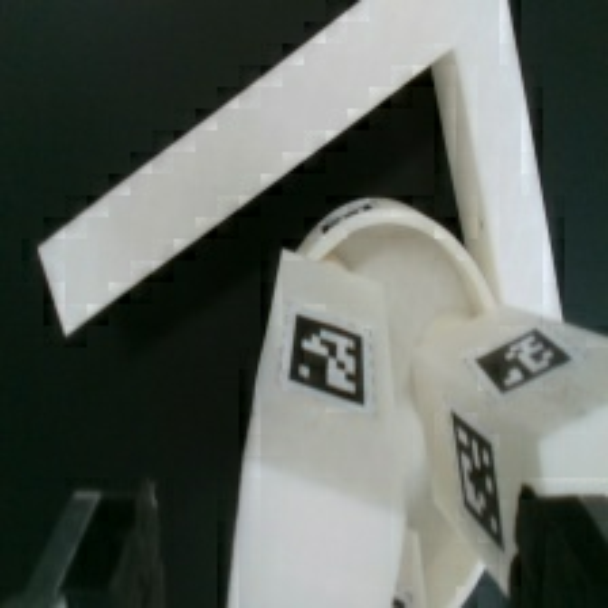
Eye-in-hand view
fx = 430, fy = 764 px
**How far is the surface at (x=71, y=134) from where the picture was taken?**
18.0 centimeters

**How far is the surface at (x=191, y=183) from where the picture was taken?**
15.2 centimeters

**How far is the surface at (x=234, y=400) from where the picture was taken?**
19.4 centimeters

**How far is the surface at (x=196, y=139) from where the picture was taken?**
15.1 centimeters

**How far is the surface at (x=289, y=517) from where the picture was taken?**
9.1 centimeters

**How far is the surface at (x=210, y=441) from where the picture was taken?**
19.6 centimeters

**What is the depth value of the surface at (x=14, y=348)?**
19.0 centimeters

**What is the direct line distance between the surface at (x=14, y=348) and the surface at (x=289, y=517)?**
16.0 centimeters

